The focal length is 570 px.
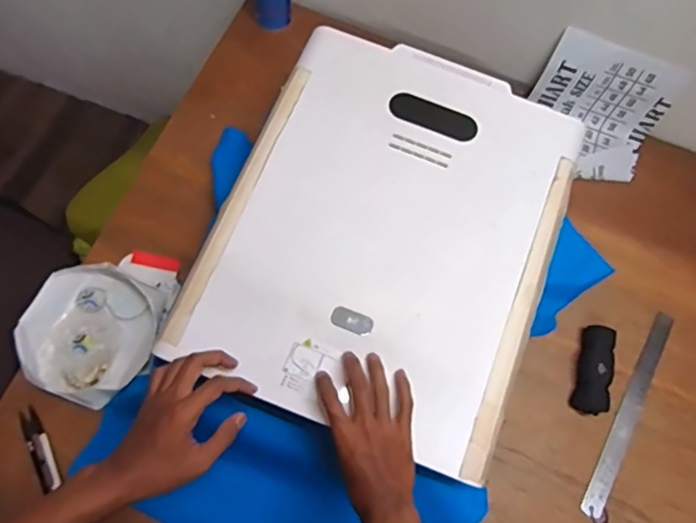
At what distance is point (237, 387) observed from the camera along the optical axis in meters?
0.594

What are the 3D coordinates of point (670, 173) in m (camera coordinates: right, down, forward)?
(0.569, -0.155, 1.010)

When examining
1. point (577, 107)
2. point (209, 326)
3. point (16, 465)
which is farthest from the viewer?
point (577, 107)

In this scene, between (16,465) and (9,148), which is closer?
(16,465)

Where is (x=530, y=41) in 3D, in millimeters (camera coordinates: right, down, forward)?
(322, -387, 1008)

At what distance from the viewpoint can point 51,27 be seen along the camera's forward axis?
1.789 metres

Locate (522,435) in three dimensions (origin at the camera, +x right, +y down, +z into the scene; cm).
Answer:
(24.9, 24.9, 81.7)

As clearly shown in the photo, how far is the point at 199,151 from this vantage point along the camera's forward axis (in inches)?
37.15

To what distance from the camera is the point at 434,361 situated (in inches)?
26.71

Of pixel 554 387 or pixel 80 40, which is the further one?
pixel 80 40

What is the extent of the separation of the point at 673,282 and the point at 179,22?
1.728 m

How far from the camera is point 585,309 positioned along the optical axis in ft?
2.830

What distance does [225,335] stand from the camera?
67.1 cm

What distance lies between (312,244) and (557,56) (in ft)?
1.760

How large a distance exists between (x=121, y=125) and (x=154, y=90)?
1.317 feet

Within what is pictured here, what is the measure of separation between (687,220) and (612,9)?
0.369 m

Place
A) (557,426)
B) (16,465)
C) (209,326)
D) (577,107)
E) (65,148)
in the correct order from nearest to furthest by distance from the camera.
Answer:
(209,326)
(16,465)
(557,426)
(577,107)
(65,148)

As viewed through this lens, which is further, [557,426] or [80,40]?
[80,40]

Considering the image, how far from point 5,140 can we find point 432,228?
161.3cm

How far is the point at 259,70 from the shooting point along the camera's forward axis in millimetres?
1020

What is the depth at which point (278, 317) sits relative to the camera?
68.0 centimetres

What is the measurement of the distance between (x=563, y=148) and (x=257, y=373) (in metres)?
0.494

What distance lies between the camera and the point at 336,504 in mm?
732
